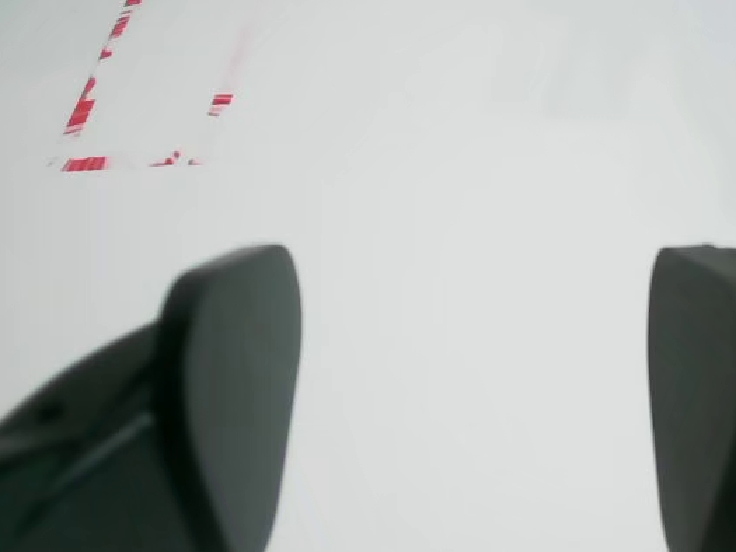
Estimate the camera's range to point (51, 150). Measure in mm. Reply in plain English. Its depth is about 398 mm.
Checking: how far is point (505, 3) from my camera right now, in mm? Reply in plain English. 352 mm, roughly.
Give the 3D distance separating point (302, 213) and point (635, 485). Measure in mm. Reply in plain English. Best guess: 171 mm.
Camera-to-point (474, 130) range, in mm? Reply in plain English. I'd say 311 mm.
